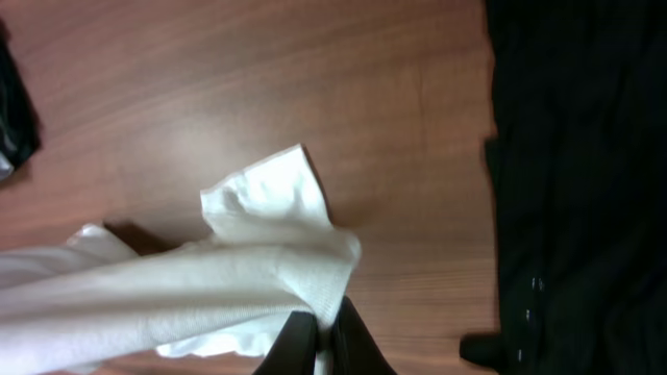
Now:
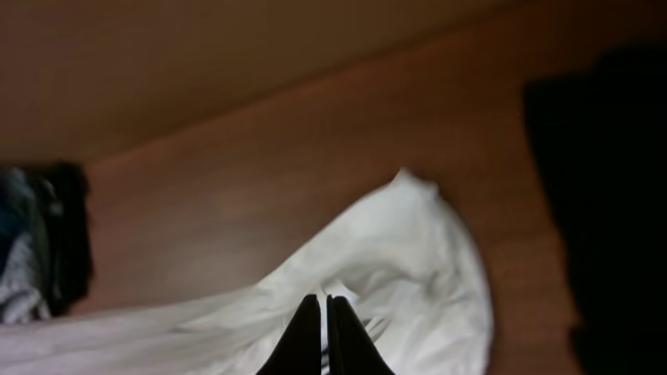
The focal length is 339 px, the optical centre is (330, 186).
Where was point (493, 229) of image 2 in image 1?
[427, 47]
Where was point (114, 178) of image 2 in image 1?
[30, 19]
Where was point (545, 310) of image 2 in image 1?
[466, 124]
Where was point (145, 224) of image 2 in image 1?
[79, 69]
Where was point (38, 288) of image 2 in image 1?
out of view
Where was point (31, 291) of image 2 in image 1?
out of view
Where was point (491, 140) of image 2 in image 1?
out of view
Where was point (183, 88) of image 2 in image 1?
out of view
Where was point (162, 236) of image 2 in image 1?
[99, 81]
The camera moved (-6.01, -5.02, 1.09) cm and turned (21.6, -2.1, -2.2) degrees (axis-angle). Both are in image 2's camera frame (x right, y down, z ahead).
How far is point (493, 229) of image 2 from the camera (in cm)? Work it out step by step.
Same point in image 1: (427, 47)
Lens distortion: small
With the camera's turn undone = (427, 47) rotated by (-21.6, 2.1, 2.2) degrees = (436, 185)
Shift in x = 436 − 493 = -57 px
Pixels from centre = 436 − 330 = 106 px
Depth = (focal length × move right − pixels from centre × move ahead) ÷ shift = (339 × (-6.01) − 106 × 1.09) ÷ (-57) = (-2037.39 − 115.54) ÷ (-57) = -2152.93 ÷ (-57) = 37.8 cm
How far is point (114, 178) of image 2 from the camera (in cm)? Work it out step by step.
Same point in image 1: (30, 19)
Lens distortion: small
With the camera's turn undone = (30, 19) rotated by (-21.6, 2.1, 2.2) degrees = (84, 152)
Shift in x = 84 − 114 = -30 px
Pixels from centre = 84 − 330 = -246 px
Depth = (focal length × move right − pixels from centre × move ahead) ÷ shift = (339 × (-6.01) − (-246) × 1.09) ÷ (-30) = (-2037.39 − (-268.14)) ÷ (-30) = -1769.25 ÷ (-30) = 59.0 cm
